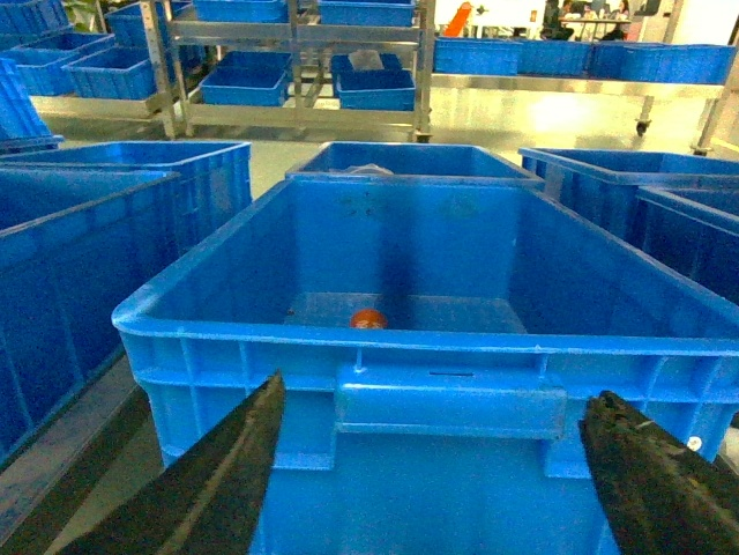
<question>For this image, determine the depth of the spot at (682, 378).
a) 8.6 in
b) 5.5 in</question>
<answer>a)</answer>
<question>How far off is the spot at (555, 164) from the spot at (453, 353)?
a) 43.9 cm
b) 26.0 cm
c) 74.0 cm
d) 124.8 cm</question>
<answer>c)</answer>
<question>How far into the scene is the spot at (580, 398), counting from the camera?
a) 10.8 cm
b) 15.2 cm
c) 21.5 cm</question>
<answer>c)</answer>
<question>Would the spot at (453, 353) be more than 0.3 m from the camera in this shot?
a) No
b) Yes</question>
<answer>a)</answer>
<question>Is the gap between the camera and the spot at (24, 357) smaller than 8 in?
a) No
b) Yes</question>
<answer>a)</answer>
